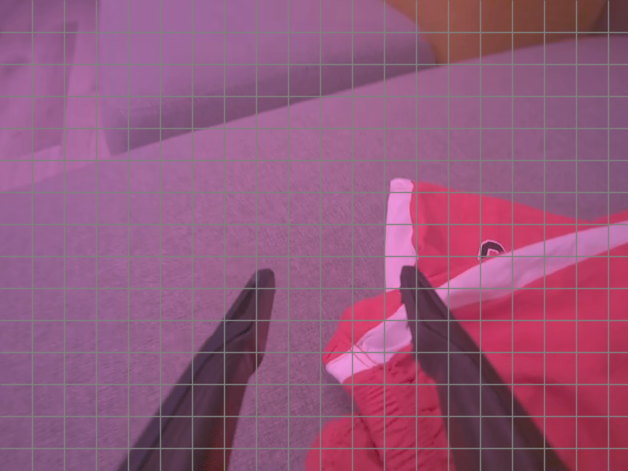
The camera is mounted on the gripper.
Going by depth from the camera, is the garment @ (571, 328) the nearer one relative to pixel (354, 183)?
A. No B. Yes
B. Yes

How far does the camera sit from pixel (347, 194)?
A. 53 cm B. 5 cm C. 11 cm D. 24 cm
D. 24 cm

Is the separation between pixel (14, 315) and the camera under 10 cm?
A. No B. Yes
A. No

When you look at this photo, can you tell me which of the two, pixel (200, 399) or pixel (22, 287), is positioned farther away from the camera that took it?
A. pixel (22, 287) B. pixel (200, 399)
A. pixel (22, 287)

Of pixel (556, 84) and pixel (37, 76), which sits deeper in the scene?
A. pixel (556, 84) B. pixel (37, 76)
B. pixel (37, 76)

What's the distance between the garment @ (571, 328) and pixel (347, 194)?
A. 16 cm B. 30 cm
A. 16 cm

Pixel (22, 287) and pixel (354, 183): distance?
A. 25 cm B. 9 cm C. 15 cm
A. 25 cm

